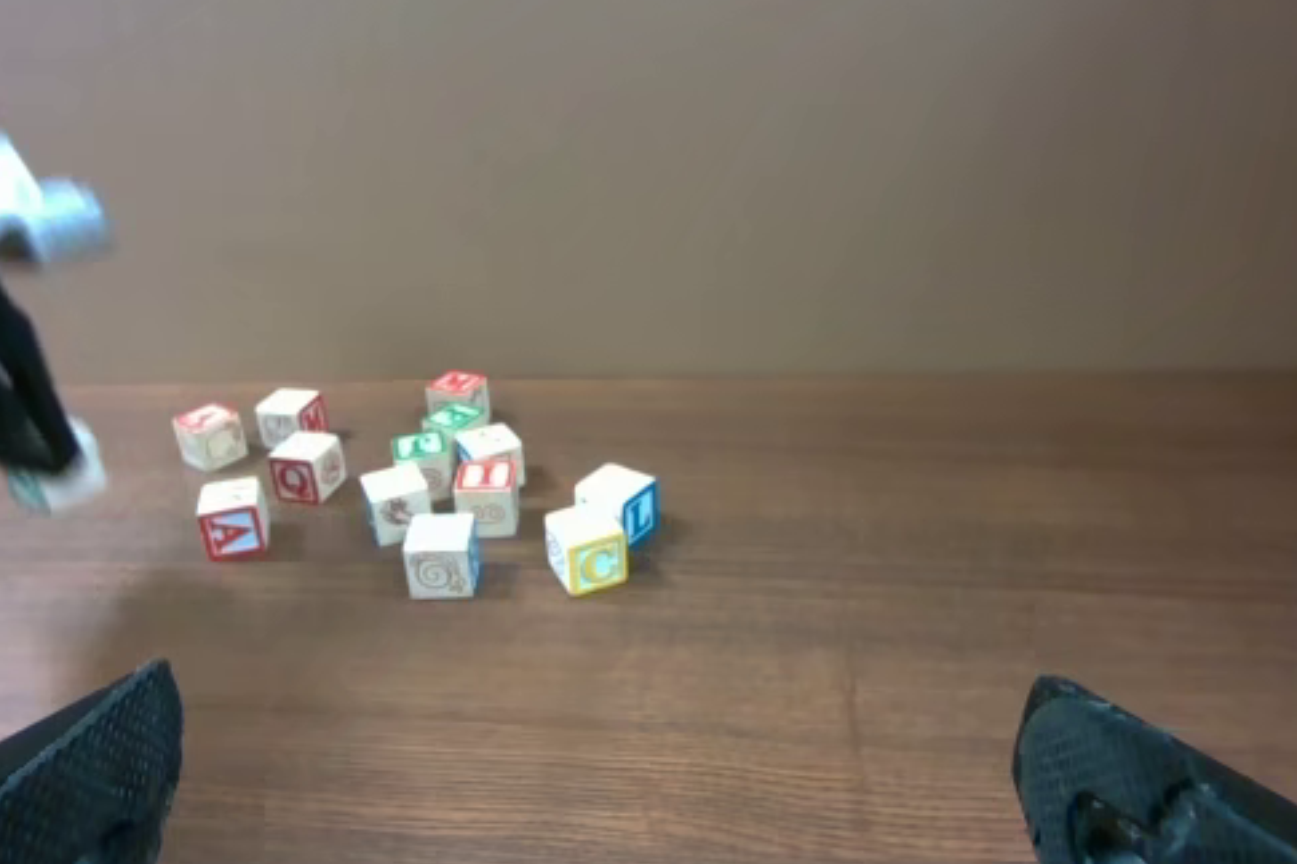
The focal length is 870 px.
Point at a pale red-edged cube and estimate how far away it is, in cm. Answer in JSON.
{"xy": [306, 464], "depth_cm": 48.7}
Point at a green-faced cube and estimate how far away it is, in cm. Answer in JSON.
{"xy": [421, 450], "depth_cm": 48.4}
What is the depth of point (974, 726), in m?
0.325
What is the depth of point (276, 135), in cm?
58.4
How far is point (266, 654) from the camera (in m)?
0.381
